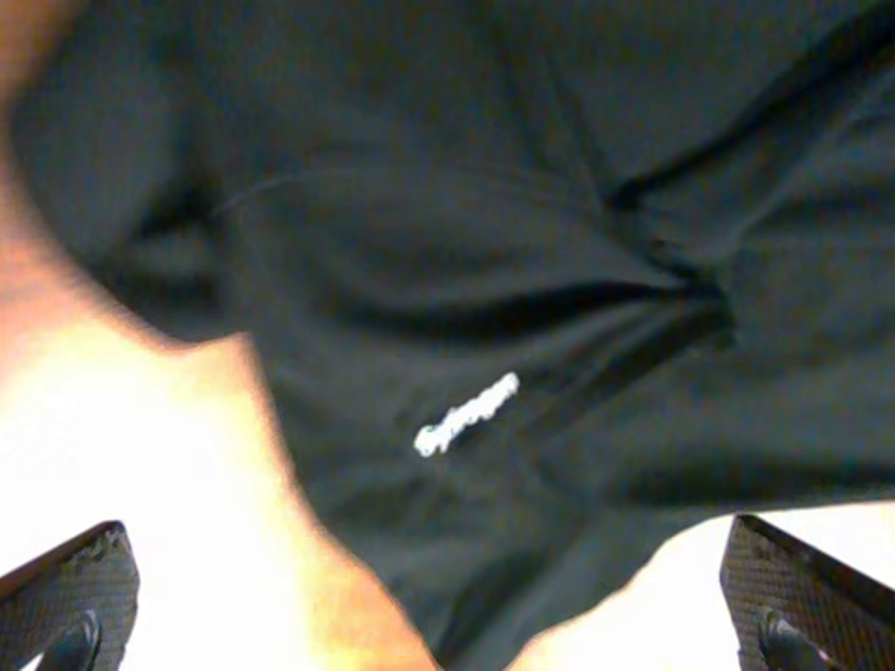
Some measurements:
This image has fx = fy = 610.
Seen from the gripper's frame, the fingertips reach the black fabric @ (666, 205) by moving 93 millimeters right, 13 millimeters up and 170 millimeters forward.
